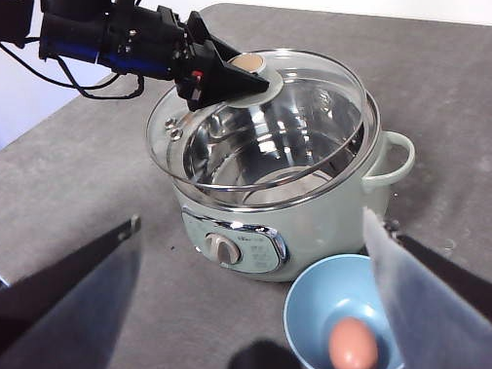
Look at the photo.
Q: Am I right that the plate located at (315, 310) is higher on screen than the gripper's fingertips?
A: No.
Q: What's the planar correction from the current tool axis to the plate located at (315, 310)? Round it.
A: Right: 6 cm / down: 23 cm.
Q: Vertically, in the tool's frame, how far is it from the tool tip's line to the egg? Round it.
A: Down: 23 cm.
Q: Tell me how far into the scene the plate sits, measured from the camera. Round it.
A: Approximately 43 cm.
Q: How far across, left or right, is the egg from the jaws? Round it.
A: Right: 8 cm.
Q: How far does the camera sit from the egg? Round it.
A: Approximately 38 cm.
